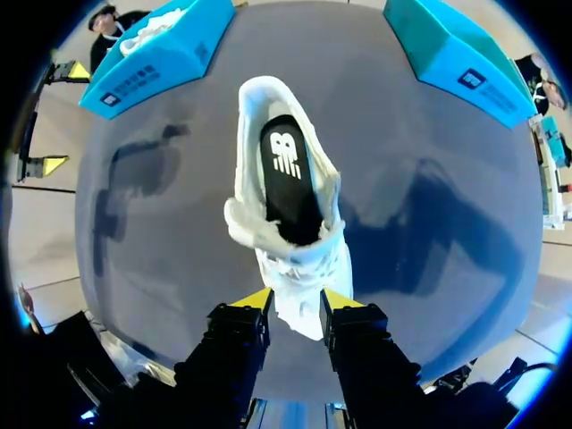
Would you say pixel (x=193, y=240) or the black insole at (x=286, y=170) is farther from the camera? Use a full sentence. Out of pixel (x=193, y=240) and the black insole at (x=286, y=170), the one further from the camera is pixel (x=193, y=240).
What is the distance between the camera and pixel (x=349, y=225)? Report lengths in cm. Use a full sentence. From where the picture was taken, pixel (x=349, y=225) is about 24.0 centimeters away.
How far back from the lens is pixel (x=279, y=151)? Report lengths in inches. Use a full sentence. Pixel (x=279, y=151) has a depth from the camera of 7.9 inches.
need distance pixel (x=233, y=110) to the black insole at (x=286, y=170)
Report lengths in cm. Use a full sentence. A string stretched from pixel (x=233, y=110) to the black insole at (x=286, y=170) would measure 15.3 centimeters.
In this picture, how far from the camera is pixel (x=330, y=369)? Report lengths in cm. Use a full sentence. Along the camera's viewing axis, pixel (x=330, y=369) is 24.3 centimeters out.
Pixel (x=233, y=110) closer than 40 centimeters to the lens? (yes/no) yes
